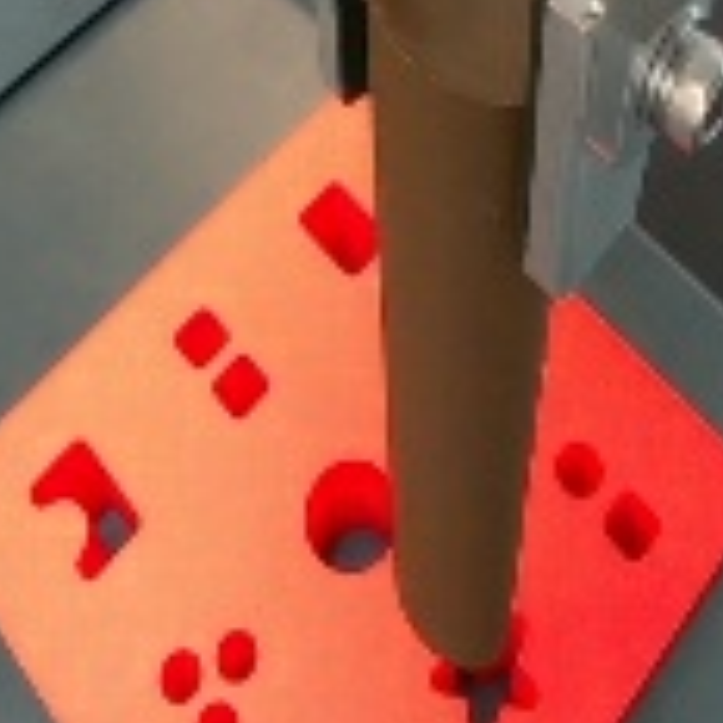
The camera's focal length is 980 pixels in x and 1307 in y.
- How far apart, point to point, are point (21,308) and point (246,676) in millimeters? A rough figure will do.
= 191
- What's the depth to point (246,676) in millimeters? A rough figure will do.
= 366
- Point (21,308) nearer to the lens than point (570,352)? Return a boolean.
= false
